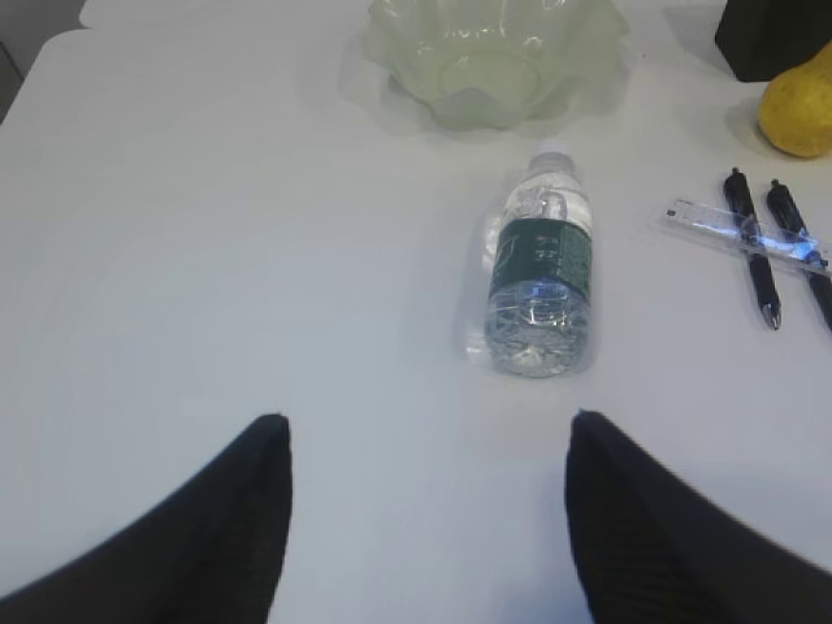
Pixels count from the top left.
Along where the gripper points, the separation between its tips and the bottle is twenty-three centimetres.
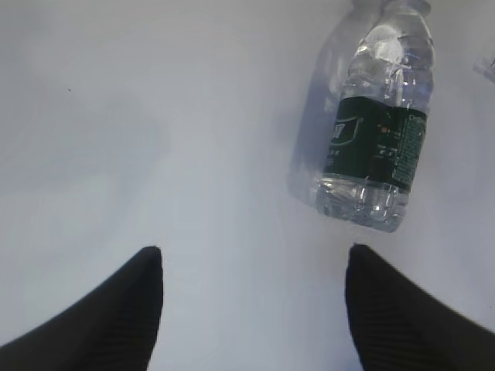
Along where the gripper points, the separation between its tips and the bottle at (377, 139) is fourteen centimetres.
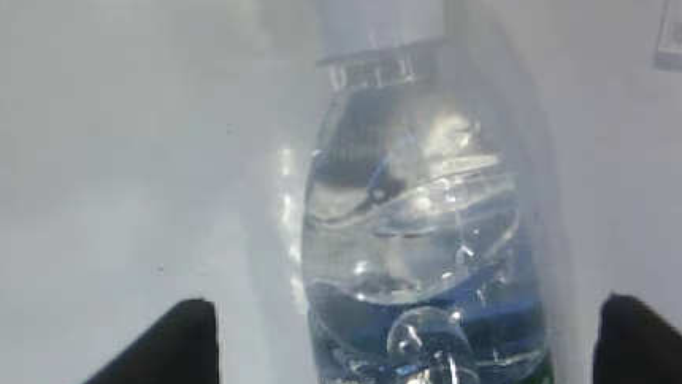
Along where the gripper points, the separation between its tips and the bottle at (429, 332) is five centimetres.
